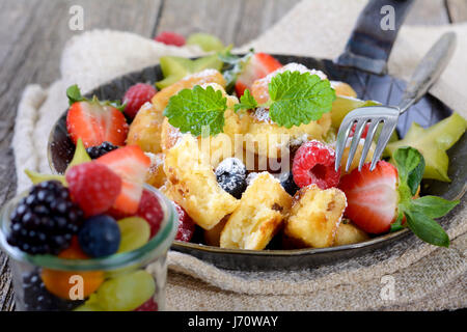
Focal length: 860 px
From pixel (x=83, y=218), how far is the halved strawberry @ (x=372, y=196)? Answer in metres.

0.157 m

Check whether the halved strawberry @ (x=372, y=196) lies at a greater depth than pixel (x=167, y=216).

Yes

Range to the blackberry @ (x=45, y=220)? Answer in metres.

0.304 m

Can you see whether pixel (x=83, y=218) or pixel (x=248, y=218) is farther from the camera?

Pixel (x=248, y=218)

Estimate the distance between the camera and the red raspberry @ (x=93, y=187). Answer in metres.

0.305 m

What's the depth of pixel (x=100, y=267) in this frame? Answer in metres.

0.302 m

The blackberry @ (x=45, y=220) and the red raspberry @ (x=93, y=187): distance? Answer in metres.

0.021 m

